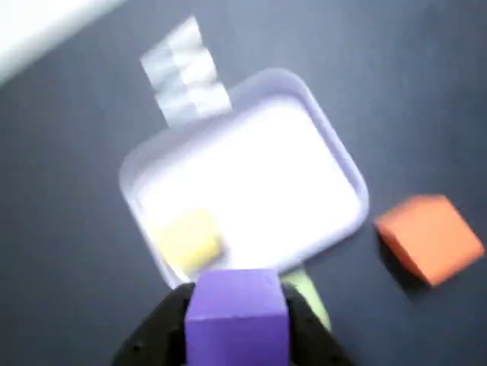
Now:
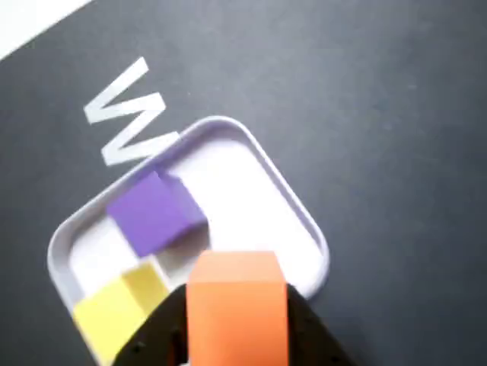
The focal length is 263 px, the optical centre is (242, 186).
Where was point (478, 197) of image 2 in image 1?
out of view
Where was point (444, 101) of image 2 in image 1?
[456, 89]
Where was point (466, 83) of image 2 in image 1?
[475, 73]
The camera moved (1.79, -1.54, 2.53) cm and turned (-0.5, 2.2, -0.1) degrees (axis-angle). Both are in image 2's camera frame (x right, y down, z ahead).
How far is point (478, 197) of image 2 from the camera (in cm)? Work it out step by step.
Same point in image 1: out of view, so can't triangulate
Depth ≈ 13.2 cm
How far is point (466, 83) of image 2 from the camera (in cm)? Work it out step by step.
Same point in image 1: (475, 73)
Lens distortion: small
With the camera's turn undone = (475, 73) rotated by (0.5, -2.2, 0.1) degrees = (459, 74)
Parallax in y = 74 - 83 = -9 px, too small to triangulate
Depth ≈ 13.3 cm
